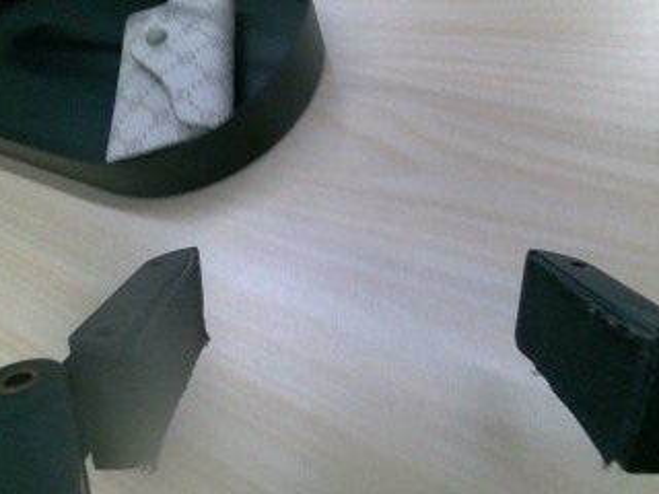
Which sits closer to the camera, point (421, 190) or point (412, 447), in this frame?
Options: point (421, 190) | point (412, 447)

point (412, 447)

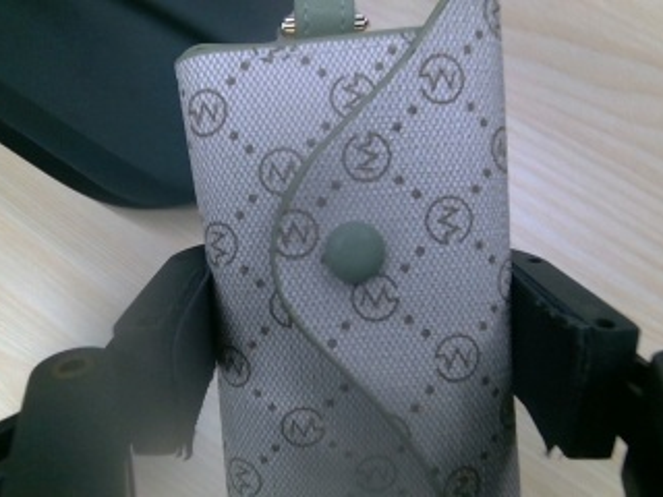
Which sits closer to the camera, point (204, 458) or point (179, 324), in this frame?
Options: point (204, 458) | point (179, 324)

point (179, 324)

